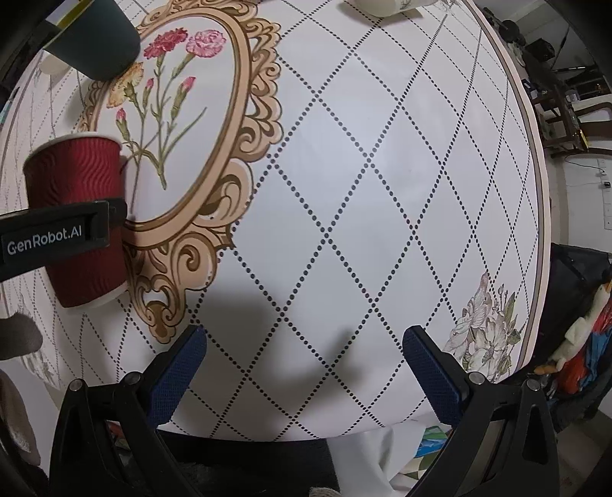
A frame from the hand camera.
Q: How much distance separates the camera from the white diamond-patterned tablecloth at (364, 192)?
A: 16.0cm
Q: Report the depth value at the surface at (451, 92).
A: 15.4cm
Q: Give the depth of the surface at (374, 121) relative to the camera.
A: 15.4cm
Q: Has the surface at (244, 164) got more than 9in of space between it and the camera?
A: no
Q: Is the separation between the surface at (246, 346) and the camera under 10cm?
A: no
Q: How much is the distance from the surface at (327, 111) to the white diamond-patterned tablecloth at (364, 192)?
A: 6.6cm
